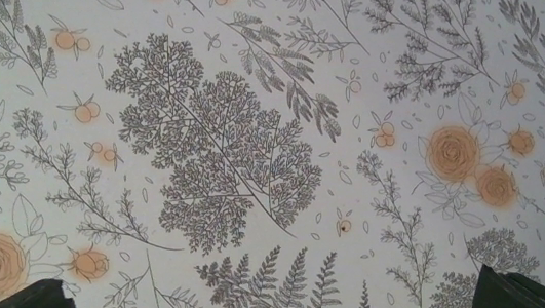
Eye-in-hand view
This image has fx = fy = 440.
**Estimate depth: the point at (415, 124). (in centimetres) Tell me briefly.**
The point at (415, 124) lies at roughly 30.6 cm from the camera.

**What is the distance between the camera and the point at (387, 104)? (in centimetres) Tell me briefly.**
The distance from the camera to the point at (387, 104) is 30.4 cm.

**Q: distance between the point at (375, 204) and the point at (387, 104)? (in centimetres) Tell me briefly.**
The estimated distance from the point at (387, 104) to the point at (375, 204) is 7.0 cm.

